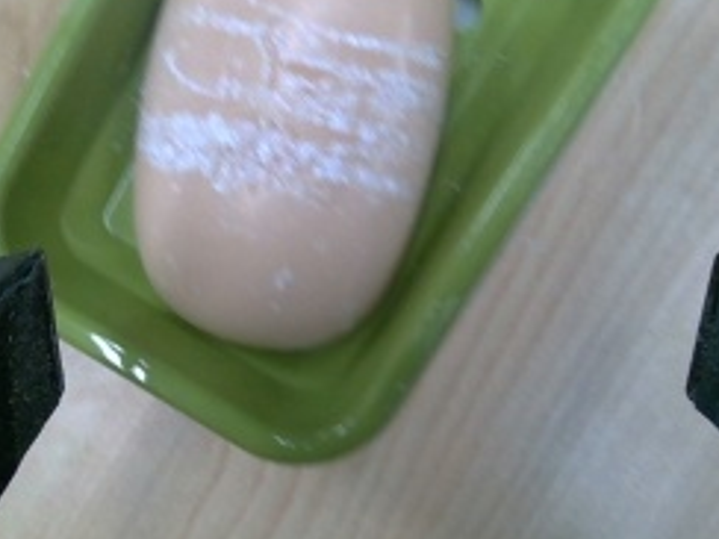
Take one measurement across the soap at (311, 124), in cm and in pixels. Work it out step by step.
Real span ≈ 5.4 cm
Edges: (144, 104), (436, 140)
Span in the image = √((436 - 144)² + (140 - 104)²) = 294 px
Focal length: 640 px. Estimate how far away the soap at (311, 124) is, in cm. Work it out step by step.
Depth = focal length · real span / span in the image = 640 · 5.4 / 294 = 11.8 cm
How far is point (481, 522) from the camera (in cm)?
15.2
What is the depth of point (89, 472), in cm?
16.0
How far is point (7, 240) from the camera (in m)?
0.119
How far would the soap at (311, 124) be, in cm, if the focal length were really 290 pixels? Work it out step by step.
Depth = focal length · real span / span in the image = 290 · 5.4 / 294 = 5.3 cm
